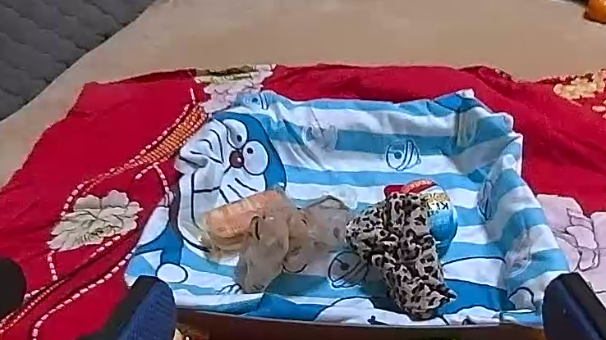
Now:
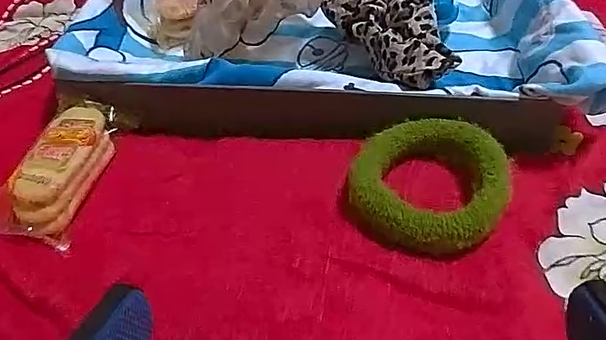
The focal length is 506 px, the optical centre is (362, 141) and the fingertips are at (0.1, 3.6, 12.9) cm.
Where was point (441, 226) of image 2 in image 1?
out of view
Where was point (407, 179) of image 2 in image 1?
out of view
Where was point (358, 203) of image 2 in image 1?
out of view
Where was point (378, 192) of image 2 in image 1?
out of view
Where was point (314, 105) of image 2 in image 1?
[345, 334]
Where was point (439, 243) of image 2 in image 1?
out of view
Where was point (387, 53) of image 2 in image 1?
[399, 290]
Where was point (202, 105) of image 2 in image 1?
[258, 329]
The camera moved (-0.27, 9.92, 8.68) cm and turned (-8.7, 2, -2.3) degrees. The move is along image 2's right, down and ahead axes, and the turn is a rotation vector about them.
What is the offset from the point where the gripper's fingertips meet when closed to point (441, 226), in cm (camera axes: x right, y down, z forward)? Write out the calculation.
Match in image 1: out of view, so can't triangulate
Estimated depth: about 20.4 cm
Right of the camera = (x - centre x) * depth / focal length = (441 - 362) * 20.4 / 506 = 3.2 cm
Down from the camera = (y - centre y) * depth / focal length = (226 - 141) * 20.4 / 506 = 3.4 cm
From the fingertips = (right, down, depth) - fingertips = (3.2, 3.4, 20.4) - (0.1, 3.6, 12.9) = (3.1, -0.2, 7.5) cm
Between the fingers? no
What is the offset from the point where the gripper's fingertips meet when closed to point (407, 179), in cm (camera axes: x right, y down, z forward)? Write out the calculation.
Match in image 1: out of view, so can't triangulate
Estimated depth: about 24.6 cm
Right of the camera = (x - centre x) * depth / focal length = (407 - 362) * 24.6 / 506 = 2.2 cm
Down from the camera = (y - centre y) * depth / focal length = (179 - 141) * 24.6 / 506 = 1.8 cm
From the fingertips = (right, down, depth) - fingertips = (2.2, 1.8, 24.6) - (0.1, 3.6, 12.9) = (2.1, -1.8, 11.7) cm
Between the fingers? no
